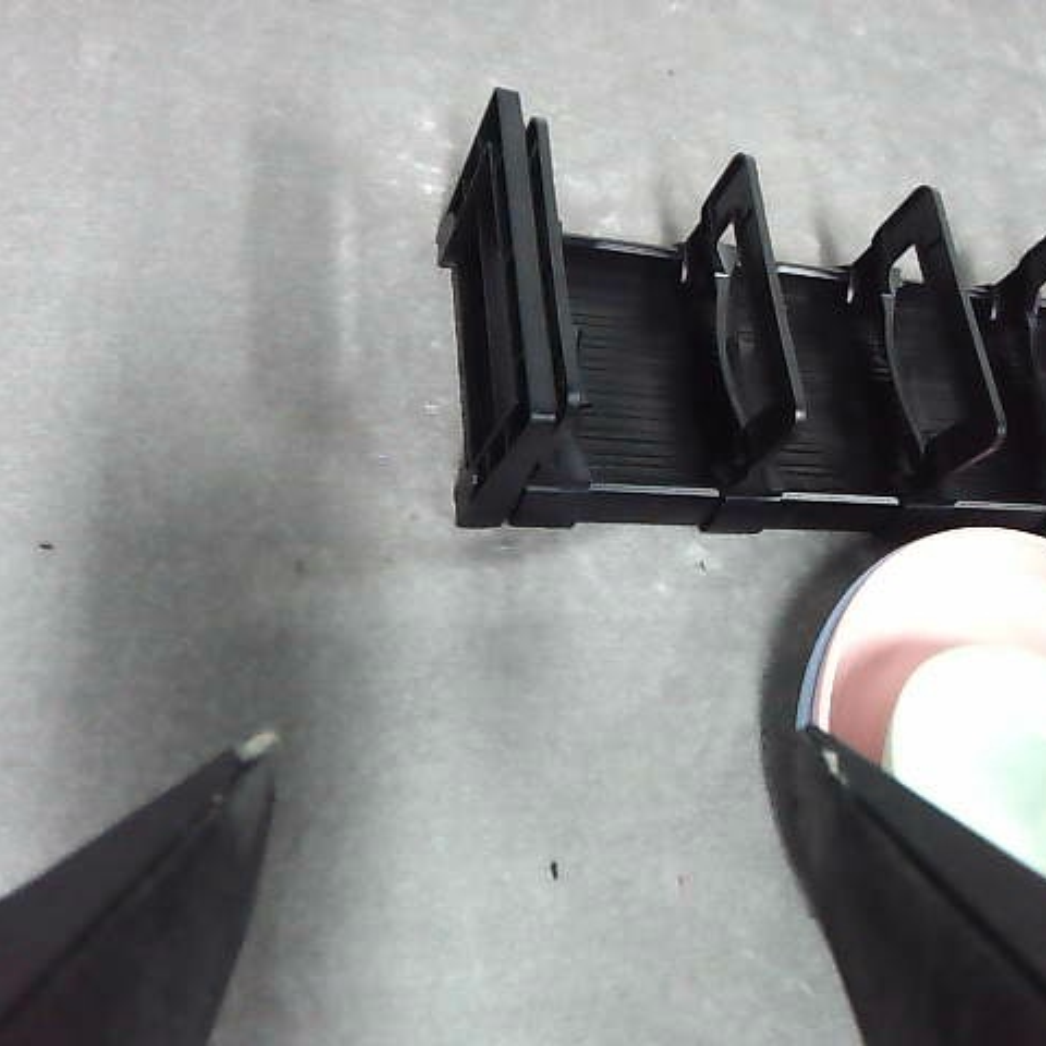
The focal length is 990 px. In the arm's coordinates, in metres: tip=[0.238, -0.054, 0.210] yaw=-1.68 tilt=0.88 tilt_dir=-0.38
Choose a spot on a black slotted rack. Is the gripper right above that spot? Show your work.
Black slotted rack: at (844, 395)
Where the gripper would land: (342, 925)
Gap right in the image ~ 0.183 m
Gap up in the image ~ 0.202 m
Image right, in the arm's axes = (cos(yaw), sin(yaw)) = (cos(-1.68), sin(-1.68)) = (-0.109, -0.994)
Image up, in the arm's axes = (-sin(yaw), cos(yaw)) = (0.994, -0.109)
Move = gap right * image right + gap up * image up = 0.183 * (-0.109, -0.994) + 0.202 * (0.994, -0.109) = (0.181, -0.204) m
Goal = tip + move = (0.238, -0.054) + (0.181, -0.204) = (0.419, -0.258) m
Distance to move = sqrt(0.181**2 + (-0.204)**2) = 0.273 m
Lined up (within 0.02 m)? 0.273 >= 0.02, so no
